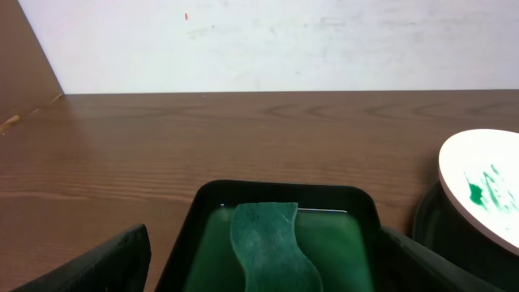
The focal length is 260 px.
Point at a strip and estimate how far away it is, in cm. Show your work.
Location: (268, 243)
Endpoints: (238, 261), (297, 243)
Apparent size = sqrt((297 - 238)^2 + (261 - 243)^2) = 62 px
Actual size: about 5.6 cm
Depth = focal length * actual size / apparent size = 260 * 5.6 / 62 = 23.5 cm
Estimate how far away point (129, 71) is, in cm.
59.8
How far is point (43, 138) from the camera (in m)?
0.477
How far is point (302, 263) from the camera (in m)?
0.228
